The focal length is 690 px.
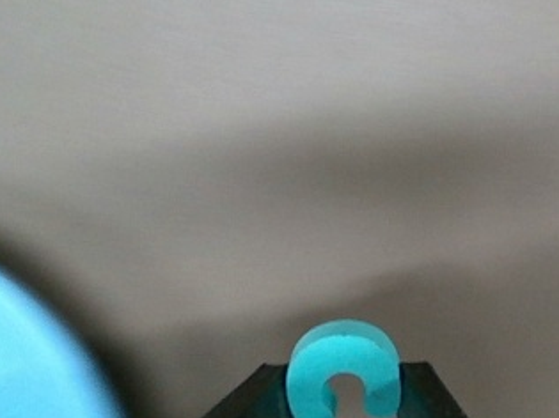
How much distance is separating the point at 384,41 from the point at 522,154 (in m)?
0.057

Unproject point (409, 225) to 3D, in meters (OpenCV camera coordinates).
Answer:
(0.042, 0.005, 0.219)

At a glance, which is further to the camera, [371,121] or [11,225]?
[11,225]

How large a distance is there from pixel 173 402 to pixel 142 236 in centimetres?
5.7

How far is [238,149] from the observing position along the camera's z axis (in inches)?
8.69

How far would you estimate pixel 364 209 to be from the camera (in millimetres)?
220

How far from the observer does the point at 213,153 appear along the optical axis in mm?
222

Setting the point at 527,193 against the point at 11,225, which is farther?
the point at 11,225

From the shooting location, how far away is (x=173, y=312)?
0.235 meters

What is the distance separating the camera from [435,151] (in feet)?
0.697

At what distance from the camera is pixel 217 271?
230 millimetres

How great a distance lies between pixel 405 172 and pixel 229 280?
0.066m

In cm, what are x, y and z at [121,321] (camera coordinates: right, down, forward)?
(-5.0, 3.6, 23.7)

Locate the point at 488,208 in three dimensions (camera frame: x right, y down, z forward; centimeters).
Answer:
(6.7, 0.0, 21.4)

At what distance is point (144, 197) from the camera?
8.97 inches

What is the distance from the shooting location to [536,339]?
0.725 feet

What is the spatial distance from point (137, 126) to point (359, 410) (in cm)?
11.7

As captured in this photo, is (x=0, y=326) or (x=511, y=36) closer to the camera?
(x=511, y=36)

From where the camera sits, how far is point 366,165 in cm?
21.7

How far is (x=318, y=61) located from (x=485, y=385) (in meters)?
0.119

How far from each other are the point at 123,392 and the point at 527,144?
0.507ft
